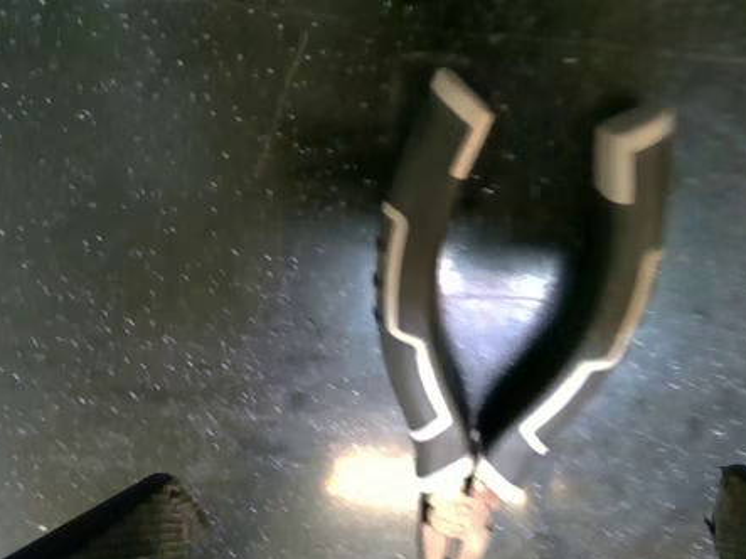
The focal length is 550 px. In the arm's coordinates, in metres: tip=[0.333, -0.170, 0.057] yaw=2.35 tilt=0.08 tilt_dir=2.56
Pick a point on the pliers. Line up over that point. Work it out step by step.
Pliers: pixel (477, 457)
Where the gripper would land: (433, 401)
Offset right in the picture ≈ 0.011 m
Offset up in the picture ≈ -0.025 m
Picture right, in the arm's axes = (cos(yaw), sin(yaw)) = (cos(2.35), sin(2.35)) = (-0.703, 0.711)
Picture up, in the arm's axes = (-sin(yaw), cos(yaw)) = (-0.711, -0.703)
Move = offset right · picture right + offset up · picture up = 0.011 · (-0.703, 0.711) + (-0.025) · (-0.711, -0.703) = (0.010, 0.025) m
Target = tip + move = (0.333, -0.170) + (0.010, 0.025) = (0.343, -0.145) m
Length of the move = √(0.010² + 0.025²) = 0.027 m
Lined up to begin with (within 0.02 m)? 0.027 ≥ 0.02, so no
